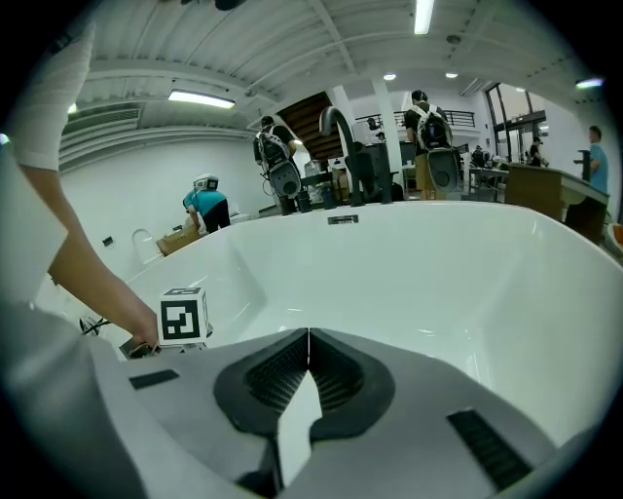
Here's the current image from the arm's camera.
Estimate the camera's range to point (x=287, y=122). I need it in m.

3.01 m.

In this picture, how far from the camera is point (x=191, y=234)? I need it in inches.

That's 73 in.

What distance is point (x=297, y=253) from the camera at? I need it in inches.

Roughly 24 in.

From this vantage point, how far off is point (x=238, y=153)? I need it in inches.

Depth: 127 in.

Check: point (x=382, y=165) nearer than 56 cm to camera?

yes

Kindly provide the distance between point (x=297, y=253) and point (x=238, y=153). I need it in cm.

About 419 cm apart.

